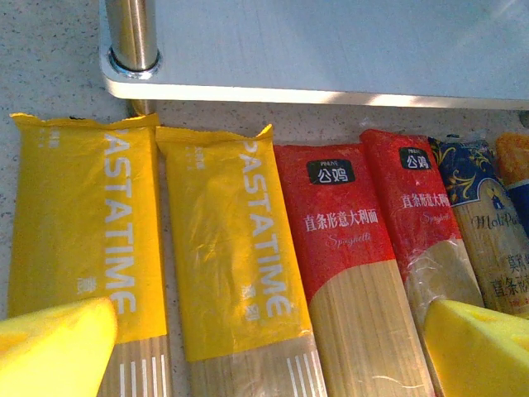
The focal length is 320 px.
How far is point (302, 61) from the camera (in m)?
0.235
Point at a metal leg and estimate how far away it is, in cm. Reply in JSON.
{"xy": [135, 54], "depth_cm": 17.9}
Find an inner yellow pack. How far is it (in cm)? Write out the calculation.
Location: (243, 302)
Endpoints: (219, 131), (249, 349)
Span in pixels = √((249 - 219)² + (349 - 131)²) = 220 px
True span ≈ 15.1 cm
Depth = focal length × true span / span in pixels = 320 × 15.1 / 220 = 22.0 cm
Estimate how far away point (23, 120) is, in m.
0.203
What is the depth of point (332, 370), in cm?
21.0
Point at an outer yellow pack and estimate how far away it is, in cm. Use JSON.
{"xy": [87, 231], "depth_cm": 18.8}
